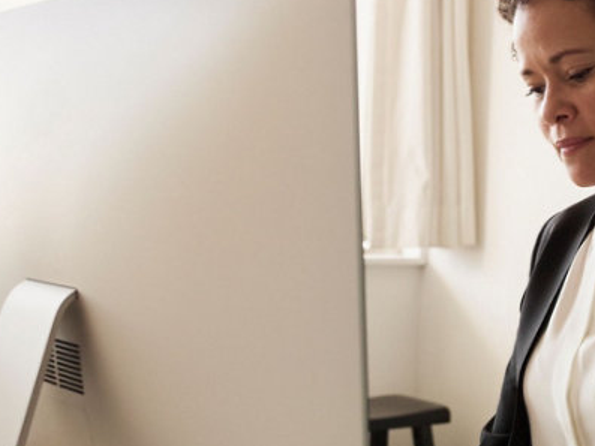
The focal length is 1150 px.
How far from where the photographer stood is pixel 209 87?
0.72 meters

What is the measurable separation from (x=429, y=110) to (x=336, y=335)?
2.86 metres

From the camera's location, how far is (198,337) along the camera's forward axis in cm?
74

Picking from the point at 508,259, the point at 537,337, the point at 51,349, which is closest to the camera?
the point at 51,349

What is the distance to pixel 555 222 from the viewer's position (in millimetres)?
1567

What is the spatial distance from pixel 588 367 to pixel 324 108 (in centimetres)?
82

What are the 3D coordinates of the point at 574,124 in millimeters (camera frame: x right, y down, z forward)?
(328, -116, 1346)

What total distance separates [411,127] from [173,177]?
2.77 meters

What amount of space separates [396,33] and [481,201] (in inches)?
22.7

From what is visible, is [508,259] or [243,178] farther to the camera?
[508,259]

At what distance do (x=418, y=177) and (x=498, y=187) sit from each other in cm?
24

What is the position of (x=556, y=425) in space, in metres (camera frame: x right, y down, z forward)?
(0.31, 0.24, 1.37)

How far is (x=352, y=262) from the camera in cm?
61

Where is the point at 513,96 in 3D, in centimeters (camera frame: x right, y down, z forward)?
(64, -37, 336)

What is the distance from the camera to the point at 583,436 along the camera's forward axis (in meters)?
1.32

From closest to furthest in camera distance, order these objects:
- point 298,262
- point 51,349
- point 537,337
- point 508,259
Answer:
point 298,262
point 51,349
point 537,337
point 508,259

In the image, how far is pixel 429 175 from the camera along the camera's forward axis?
3.45 meters

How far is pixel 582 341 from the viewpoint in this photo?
4.49 feet

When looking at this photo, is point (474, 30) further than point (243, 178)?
Yes

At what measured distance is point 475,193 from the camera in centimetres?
353

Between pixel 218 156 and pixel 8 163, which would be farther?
pixel 8 163

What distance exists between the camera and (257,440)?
2.31 feet

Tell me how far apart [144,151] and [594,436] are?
745 mm
